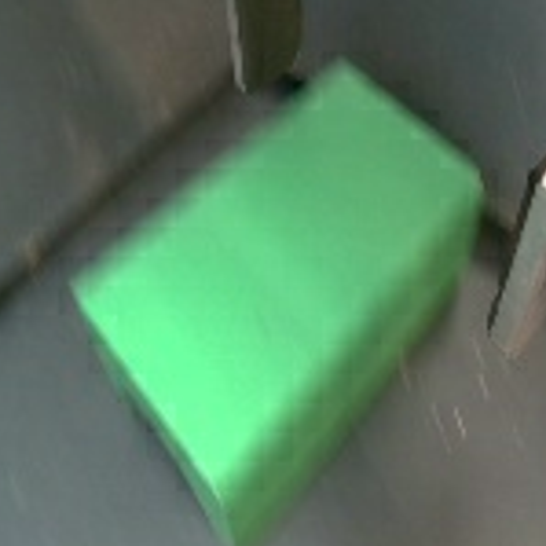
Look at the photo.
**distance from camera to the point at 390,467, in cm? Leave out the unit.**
15.9

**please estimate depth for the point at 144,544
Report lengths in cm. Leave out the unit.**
15.4

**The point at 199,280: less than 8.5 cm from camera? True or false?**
false

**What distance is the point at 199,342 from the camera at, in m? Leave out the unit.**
0.141

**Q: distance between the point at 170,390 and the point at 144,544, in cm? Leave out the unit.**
4.0

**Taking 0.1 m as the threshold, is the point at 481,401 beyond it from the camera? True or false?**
true

